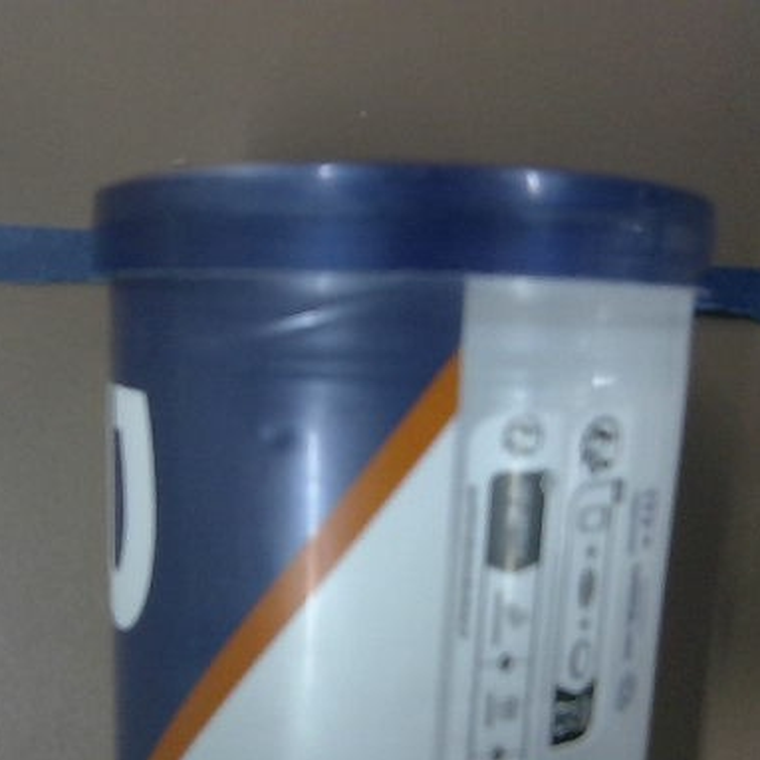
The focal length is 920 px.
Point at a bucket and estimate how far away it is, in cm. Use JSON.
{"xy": [399, 378], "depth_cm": 8.9}
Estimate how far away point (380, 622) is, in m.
0.094
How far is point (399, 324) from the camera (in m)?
0.088
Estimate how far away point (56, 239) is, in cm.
15.8
